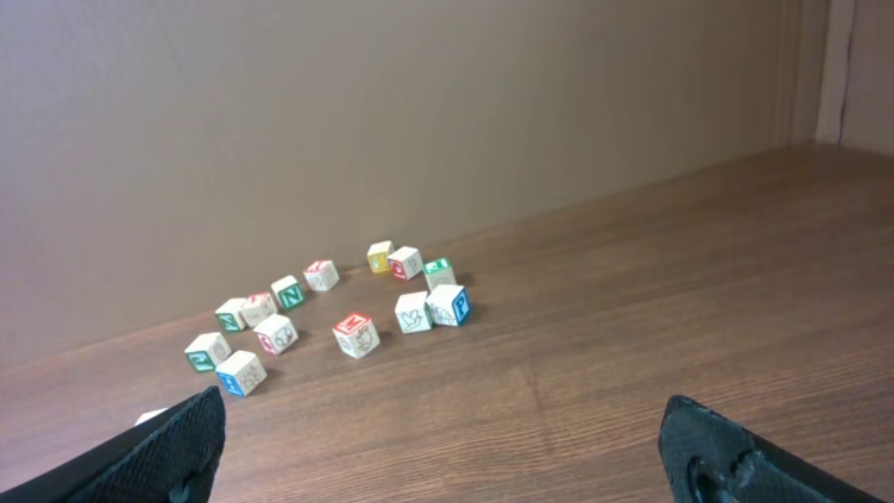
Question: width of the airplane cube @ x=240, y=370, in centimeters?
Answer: 3.9 centimetres.

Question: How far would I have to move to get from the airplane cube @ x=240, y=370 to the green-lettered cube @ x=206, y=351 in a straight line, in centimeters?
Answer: 8.4 centimetres.

